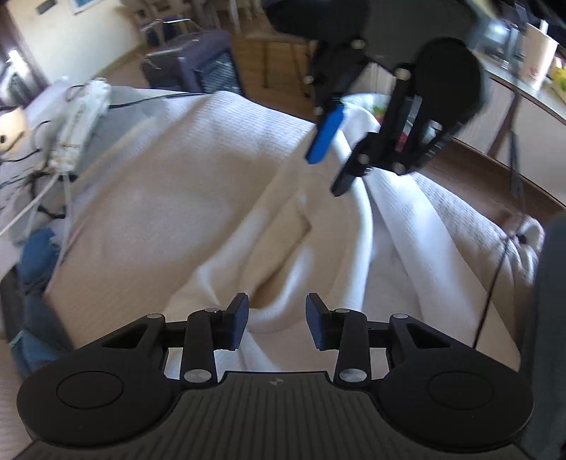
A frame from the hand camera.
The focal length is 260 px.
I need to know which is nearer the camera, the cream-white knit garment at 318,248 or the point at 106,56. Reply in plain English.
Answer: Between the point at 106,56 and the cream-white knit garment at 318,248, the nearer to the camera turns out to be the cream-white knit garment at 318,248.
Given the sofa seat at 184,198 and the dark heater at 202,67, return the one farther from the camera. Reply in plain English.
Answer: Of the sofa seat at 184,198 and the dark heater at 202,67, the one farther from the camera is the dark heater.
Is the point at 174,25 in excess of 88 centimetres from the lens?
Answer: Yes
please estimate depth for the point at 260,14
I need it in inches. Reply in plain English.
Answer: The point at 260,14 lies at roughly 79.6 inches from the camera.
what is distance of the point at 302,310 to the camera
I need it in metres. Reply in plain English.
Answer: From the lens, the point at 302,310 is about 0.224 metres away.
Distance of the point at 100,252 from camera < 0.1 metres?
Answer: No
